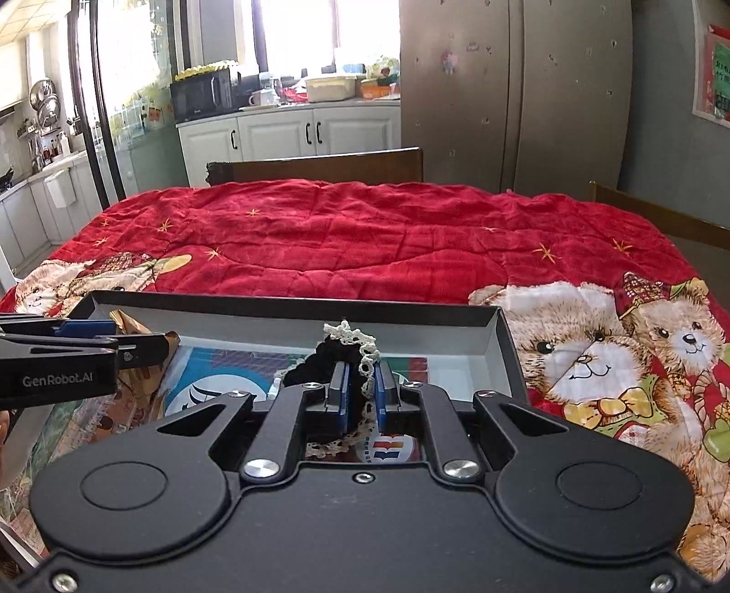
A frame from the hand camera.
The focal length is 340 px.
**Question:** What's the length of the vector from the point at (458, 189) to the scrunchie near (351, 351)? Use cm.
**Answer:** I'd say 36.2 cm.

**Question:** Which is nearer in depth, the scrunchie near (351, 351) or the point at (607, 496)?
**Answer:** The point at (607, 496), by the look of it.

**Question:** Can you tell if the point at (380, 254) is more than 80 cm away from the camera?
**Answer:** no

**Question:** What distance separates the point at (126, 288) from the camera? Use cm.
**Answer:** The point at (126, 288) sits about 29.5 cm away.

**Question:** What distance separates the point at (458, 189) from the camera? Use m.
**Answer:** The depth is 0.440 m.

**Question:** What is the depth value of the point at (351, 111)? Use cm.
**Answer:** I'd estimate 148.0 cm.

